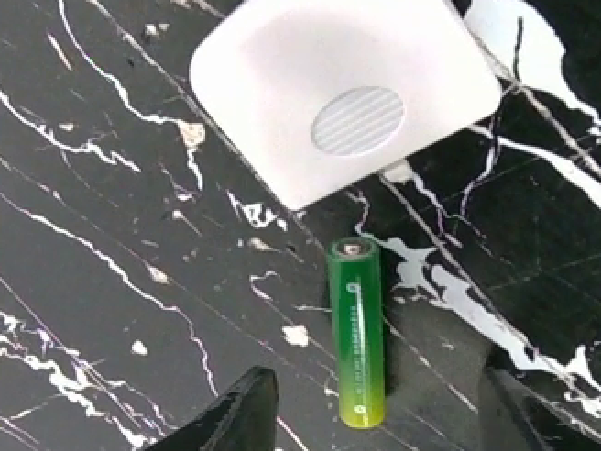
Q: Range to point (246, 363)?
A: 6.9 inches
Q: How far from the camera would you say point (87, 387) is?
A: 8.2 inches
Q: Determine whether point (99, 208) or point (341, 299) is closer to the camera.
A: Point (341, 299)
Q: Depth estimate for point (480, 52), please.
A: 4.5 inches
